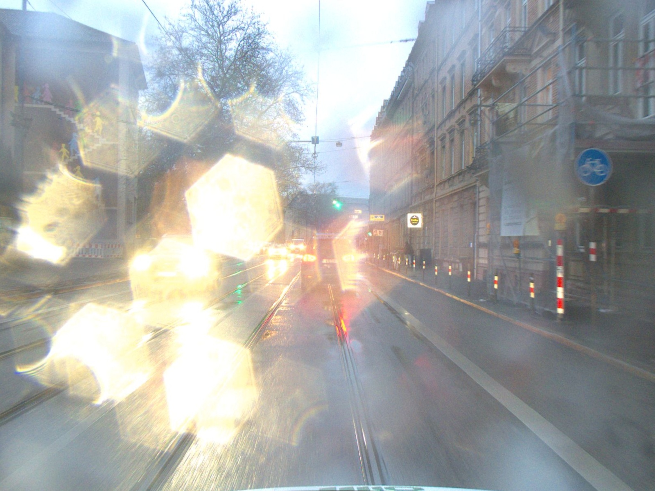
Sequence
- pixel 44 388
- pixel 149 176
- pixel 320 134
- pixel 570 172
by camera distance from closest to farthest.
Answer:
pixel 44 388 < pixel 570 172 < pixel 320 134 < pixel 149 176

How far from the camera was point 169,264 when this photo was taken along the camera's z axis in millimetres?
19386

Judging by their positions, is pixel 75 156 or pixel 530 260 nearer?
pixel 530 260

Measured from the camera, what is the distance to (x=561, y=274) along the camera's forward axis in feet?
42.1

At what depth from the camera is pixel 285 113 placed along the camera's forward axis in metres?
27.9

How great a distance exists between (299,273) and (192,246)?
11.4 ft

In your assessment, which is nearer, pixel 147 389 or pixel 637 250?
pixel 147 389

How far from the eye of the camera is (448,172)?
122ft

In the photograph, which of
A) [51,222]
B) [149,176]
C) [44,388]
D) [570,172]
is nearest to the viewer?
[44,388]

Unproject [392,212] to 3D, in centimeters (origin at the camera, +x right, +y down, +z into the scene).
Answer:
(605, -297, 6166)

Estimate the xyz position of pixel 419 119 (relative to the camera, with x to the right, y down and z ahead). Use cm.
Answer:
(674, -883, 4835)

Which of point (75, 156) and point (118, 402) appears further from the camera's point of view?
point (75, 156)

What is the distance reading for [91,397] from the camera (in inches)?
252

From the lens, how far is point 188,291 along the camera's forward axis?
19374 mm

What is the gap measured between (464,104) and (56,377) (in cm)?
2840

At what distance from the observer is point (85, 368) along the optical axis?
7.67m

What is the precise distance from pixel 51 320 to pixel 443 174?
29594 mm

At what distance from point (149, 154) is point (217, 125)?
18.2 ft

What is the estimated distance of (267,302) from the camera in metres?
16.8

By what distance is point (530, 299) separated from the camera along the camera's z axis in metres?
13.3

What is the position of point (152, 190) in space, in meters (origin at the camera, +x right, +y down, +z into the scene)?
(-10.57, -3.18, 40.18)

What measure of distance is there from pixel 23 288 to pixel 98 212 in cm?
2632

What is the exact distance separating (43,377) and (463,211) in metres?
28.7
